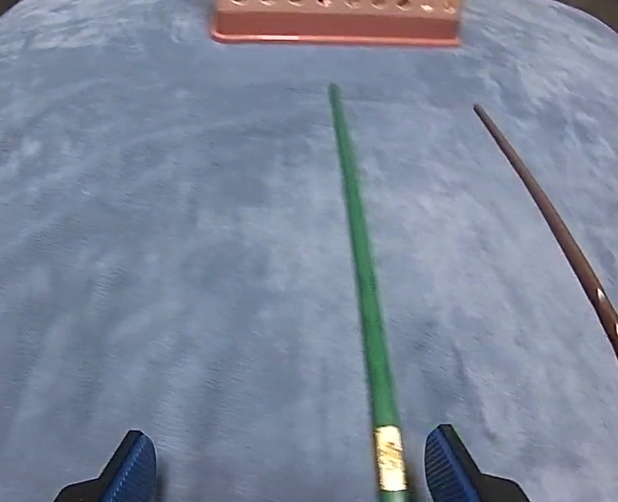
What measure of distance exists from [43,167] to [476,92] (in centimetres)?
26.0

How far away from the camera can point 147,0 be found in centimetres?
38.7

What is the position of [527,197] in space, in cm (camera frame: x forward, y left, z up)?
(22.9, -10.9, 2.9)

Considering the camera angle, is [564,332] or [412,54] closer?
[564,332]

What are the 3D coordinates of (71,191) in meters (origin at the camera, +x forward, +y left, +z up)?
(0.208, 0.109, 0.030)

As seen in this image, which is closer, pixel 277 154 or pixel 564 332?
pixel 564 332

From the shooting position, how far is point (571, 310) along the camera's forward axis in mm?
185

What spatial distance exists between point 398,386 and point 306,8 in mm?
263

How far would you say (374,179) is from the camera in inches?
8.90

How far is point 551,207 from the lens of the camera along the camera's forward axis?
22.7 centimetres

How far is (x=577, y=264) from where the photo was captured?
203 mm

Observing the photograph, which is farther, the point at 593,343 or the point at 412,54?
the point at 412,54

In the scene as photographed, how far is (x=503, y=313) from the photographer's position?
180 mm

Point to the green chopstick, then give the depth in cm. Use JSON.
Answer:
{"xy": [362, 297], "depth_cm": 17.7}

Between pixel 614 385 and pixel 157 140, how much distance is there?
235 millimetres

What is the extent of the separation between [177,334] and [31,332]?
2.21 inches

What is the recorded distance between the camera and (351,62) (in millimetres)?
311

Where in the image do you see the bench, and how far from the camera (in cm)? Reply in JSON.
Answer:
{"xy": [6, 265], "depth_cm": 17.7}

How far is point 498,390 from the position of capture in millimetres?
158
